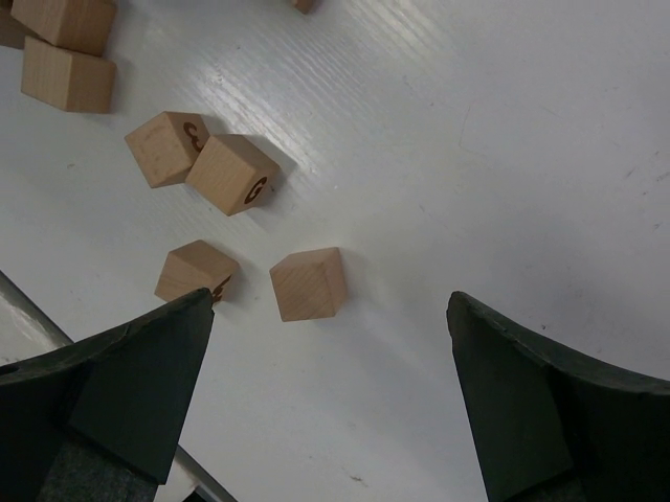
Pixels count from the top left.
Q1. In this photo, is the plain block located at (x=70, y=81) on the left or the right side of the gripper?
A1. left

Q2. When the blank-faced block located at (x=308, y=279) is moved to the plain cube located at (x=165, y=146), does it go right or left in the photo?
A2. left

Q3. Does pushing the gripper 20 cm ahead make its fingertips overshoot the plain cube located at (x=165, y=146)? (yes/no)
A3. Yes

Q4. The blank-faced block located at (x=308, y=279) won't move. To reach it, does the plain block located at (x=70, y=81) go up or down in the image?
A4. down

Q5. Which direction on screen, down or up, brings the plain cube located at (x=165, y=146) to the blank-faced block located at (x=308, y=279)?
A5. down

